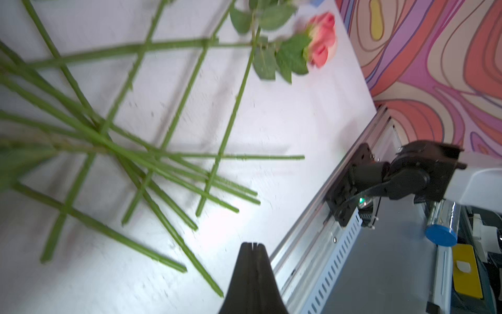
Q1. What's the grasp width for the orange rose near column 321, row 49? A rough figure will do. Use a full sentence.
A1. The orange rose near column 321, row 49 is roughly 4 centimeters across.

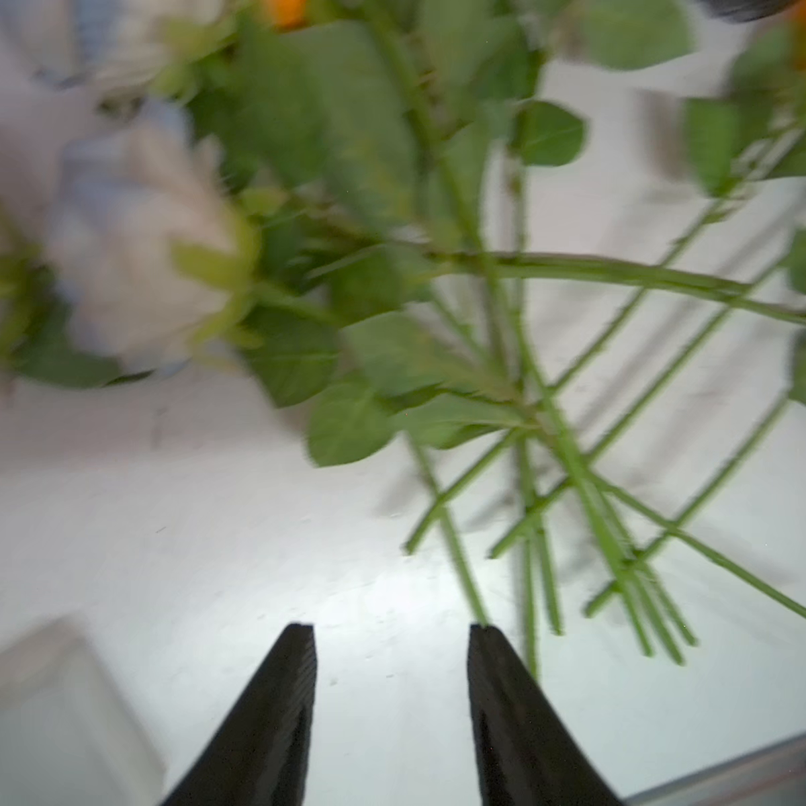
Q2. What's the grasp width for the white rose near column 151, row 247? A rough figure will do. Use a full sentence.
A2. The white rose near column 151, row 247 is roughly 5 centimeters across.

